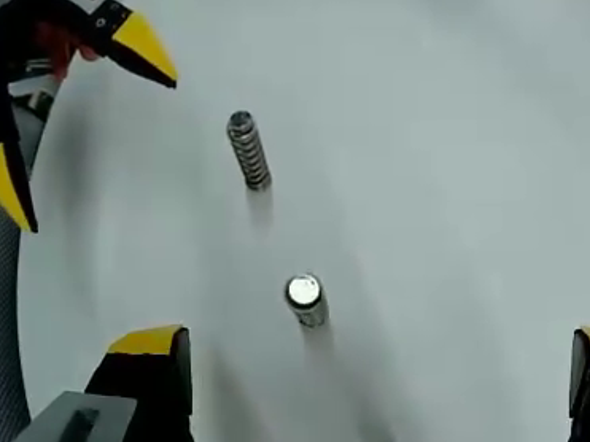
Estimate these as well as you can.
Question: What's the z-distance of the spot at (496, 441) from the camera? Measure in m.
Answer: Approximately 0.131 m.

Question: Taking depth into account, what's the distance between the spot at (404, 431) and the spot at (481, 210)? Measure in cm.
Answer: About 14.3 cm apart.

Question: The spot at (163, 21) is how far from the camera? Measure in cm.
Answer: That's 31.4 cm.

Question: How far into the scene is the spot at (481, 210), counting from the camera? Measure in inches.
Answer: The camera is 7.6 in from the spot at (481, 210).

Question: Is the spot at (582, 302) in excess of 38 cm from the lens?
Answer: No.

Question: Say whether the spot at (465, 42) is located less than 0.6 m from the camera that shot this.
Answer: Yes.

